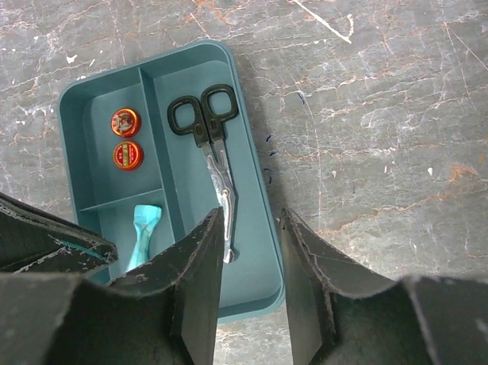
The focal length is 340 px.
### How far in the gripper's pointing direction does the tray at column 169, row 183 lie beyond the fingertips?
9.3 cm

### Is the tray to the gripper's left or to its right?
left

